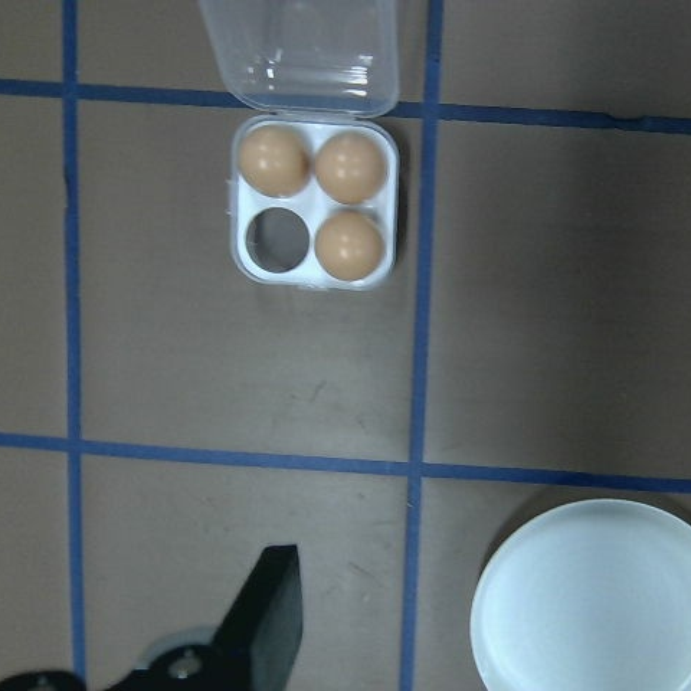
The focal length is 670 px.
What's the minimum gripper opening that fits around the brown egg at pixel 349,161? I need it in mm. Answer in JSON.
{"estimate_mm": 40}
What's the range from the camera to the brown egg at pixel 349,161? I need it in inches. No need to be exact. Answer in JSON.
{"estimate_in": 15}
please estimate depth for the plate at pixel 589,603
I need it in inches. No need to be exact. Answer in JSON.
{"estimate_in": 18}
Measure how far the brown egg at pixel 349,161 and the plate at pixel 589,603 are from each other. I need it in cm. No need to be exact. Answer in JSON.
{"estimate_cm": 33}
